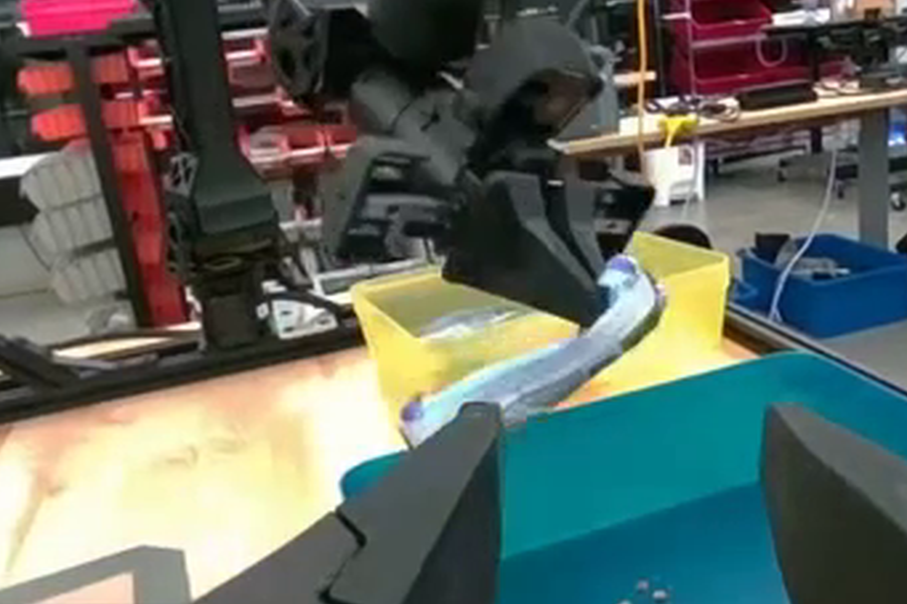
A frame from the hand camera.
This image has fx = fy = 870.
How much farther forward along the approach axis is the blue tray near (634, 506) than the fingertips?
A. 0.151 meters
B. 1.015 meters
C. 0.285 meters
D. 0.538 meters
C.
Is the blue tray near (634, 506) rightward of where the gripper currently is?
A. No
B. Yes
B.
